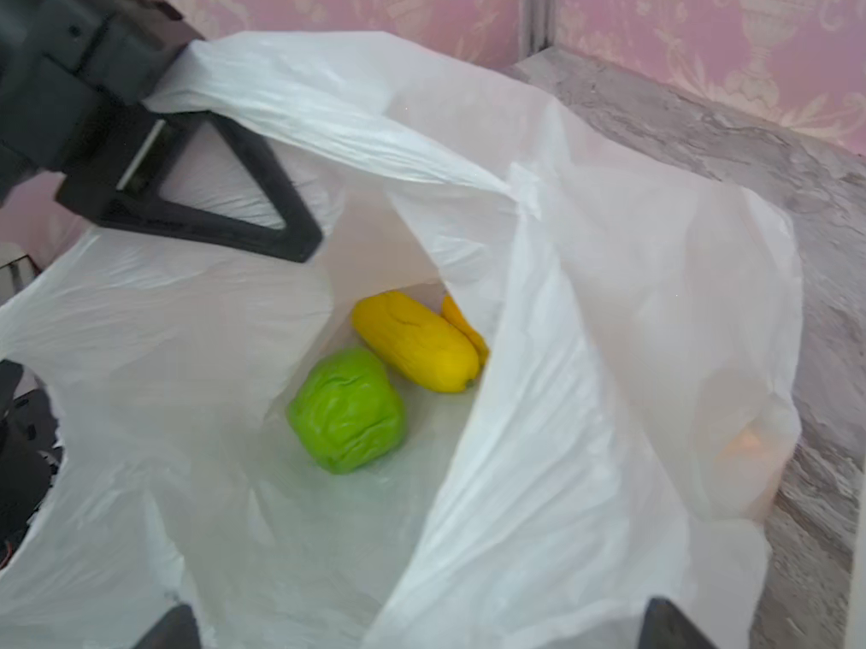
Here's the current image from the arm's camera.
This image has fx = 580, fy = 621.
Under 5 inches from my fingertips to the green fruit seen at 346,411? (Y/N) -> N
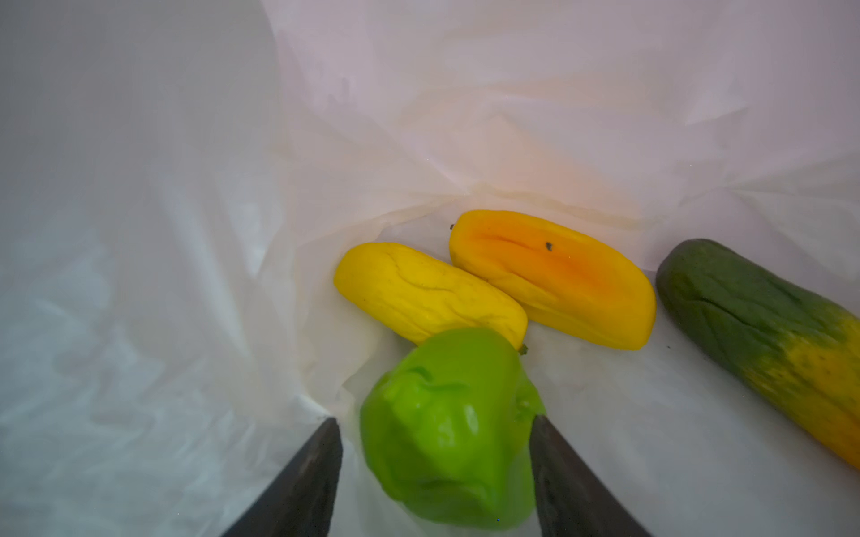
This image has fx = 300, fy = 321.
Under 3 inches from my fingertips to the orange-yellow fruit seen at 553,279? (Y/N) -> N
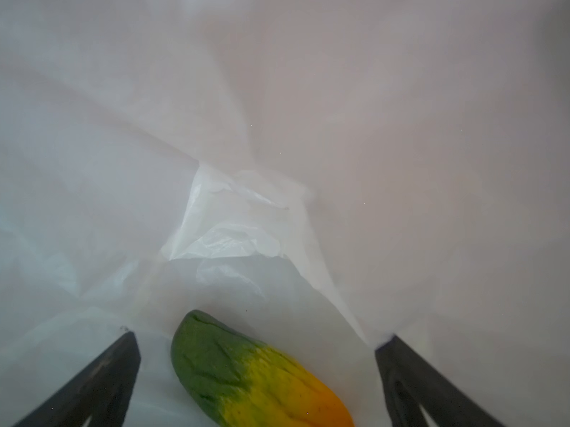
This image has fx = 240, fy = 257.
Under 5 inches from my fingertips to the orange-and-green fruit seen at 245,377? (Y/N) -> Y
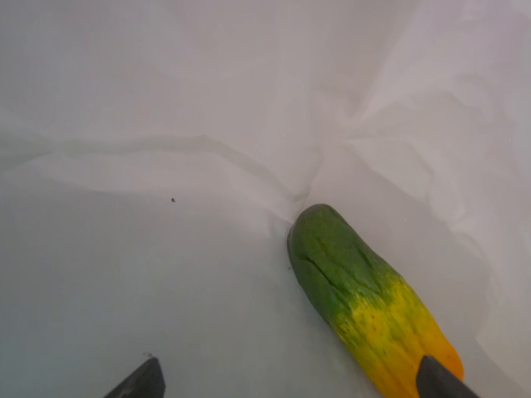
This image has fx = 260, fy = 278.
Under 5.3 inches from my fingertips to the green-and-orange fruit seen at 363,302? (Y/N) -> Y
